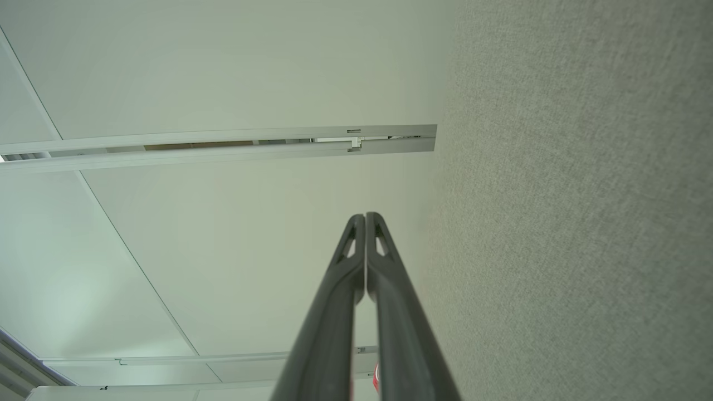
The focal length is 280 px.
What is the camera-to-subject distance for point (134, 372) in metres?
1.22

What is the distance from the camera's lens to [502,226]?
23.0 centimetres

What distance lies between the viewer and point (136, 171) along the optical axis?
2.315ft

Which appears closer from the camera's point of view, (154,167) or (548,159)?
(548,159)

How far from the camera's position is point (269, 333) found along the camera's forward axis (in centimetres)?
111.4

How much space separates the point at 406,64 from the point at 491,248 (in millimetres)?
528

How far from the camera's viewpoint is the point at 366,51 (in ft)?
2.02

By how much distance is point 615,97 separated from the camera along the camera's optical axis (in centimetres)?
13.0

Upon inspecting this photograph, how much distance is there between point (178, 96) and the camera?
2.109ft

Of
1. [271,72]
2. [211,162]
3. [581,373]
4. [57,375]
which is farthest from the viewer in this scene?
[57,375]

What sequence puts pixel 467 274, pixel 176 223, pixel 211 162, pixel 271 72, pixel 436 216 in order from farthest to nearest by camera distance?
pixel 176 223
pixel 211 162
pixel 271 72
pixel 436 216
pixel 467 274

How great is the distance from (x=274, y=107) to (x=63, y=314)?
1177mm

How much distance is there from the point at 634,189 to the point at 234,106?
0.73m

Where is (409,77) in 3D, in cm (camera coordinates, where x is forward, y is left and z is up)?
(65.0, -12.6, 29.0)

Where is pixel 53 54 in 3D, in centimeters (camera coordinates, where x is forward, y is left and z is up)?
(57.5, 68.5, 32.6)

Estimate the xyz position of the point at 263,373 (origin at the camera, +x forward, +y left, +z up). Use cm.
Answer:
(126.4, 43.7, -81.6)

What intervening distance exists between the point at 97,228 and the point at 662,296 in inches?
44.60

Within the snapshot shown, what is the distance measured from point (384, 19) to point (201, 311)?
3.642 feet

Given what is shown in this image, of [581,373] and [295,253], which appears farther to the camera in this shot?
[295,253]

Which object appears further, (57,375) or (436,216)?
(57,375)

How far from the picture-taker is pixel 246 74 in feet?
2.07

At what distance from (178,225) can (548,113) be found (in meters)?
0.91

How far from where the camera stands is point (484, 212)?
0.843 ft
